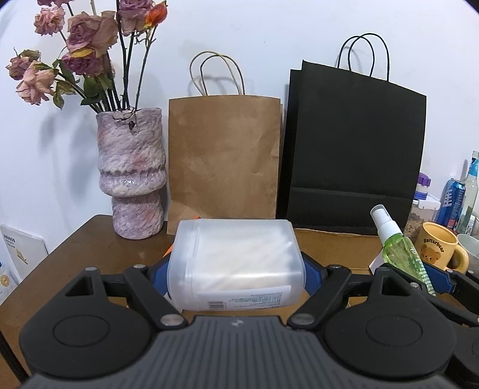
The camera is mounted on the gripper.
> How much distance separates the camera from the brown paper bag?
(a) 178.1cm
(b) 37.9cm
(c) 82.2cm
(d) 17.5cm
b
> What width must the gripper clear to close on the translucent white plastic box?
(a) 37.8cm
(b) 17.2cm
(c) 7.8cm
c
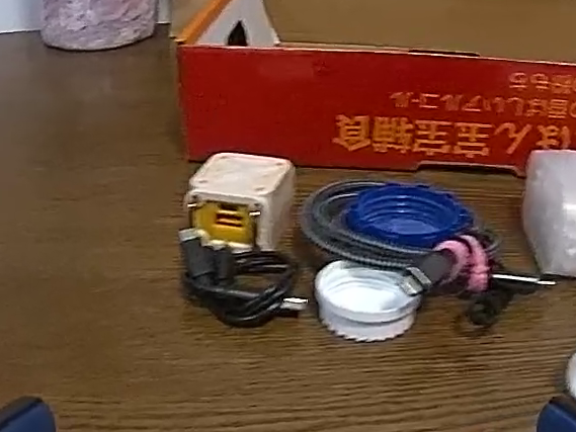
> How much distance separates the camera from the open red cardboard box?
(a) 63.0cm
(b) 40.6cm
b
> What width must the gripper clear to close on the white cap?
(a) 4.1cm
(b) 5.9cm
a
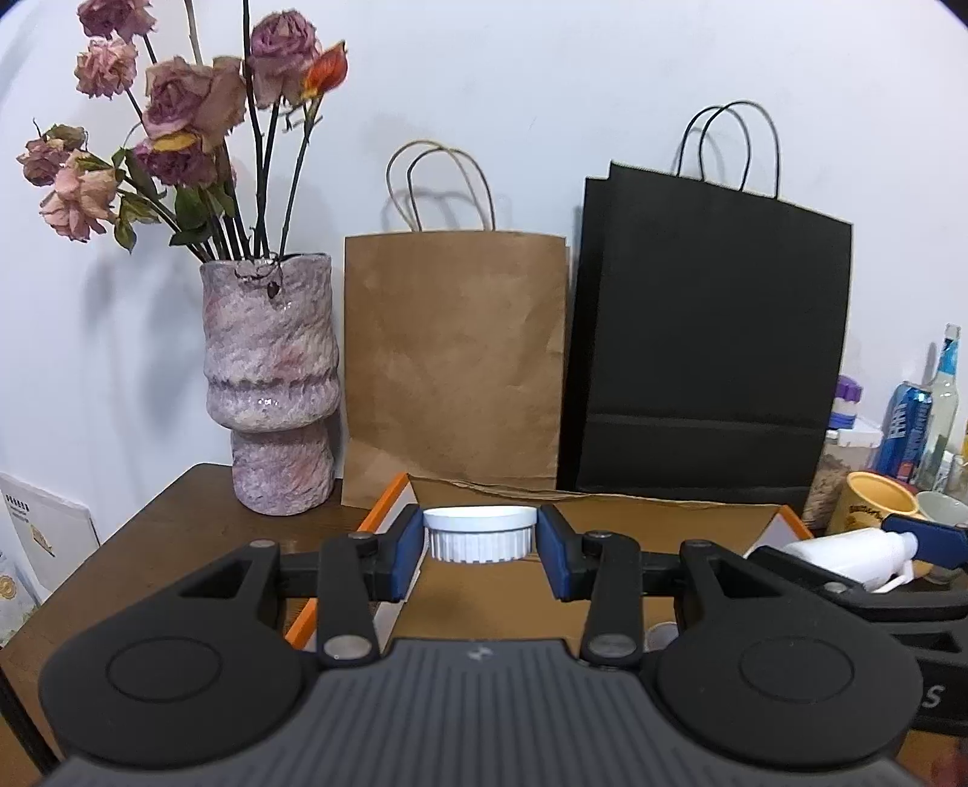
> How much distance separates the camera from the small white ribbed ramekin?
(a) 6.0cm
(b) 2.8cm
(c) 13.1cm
c
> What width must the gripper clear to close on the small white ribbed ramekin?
1.7cm
